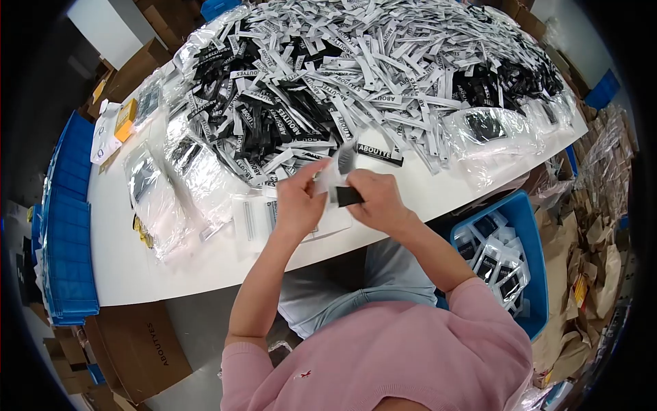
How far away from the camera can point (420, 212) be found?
43.5 centimetres

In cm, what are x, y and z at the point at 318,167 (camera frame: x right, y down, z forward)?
(-1.0, -5.3, 29.4)

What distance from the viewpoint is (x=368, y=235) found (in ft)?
1.390

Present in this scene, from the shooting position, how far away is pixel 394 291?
47.5 cm

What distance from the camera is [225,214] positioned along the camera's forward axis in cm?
43.5

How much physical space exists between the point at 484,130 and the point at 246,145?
0.578 metres

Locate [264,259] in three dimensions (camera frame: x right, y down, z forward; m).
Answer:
(-0.086, 0.077, 0.281)

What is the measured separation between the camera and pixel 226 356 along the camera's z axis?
0.223m

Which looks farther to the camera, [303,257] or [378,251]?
[378,251]

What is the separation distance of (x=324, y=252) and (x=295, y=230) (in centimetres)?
15.1

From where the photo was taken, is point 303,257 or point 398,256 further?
point 398,256

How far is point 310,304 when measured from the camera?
505mm

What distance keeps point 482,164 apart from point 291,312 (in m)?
0.635

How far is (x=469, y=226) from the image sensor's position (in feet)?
2.107

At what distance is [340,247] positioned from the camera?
41.5 cm

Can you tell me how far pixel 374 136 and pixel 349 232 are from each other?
9.20 inches

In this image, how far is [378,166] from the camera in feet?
1.528

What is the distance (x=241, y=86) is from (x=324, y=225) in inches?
17.03

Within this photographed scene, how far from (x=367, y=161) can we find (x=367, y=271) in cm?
31.4

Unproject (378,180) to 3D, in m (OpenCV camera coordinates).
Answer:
(0.068, -0.031, 0.264)
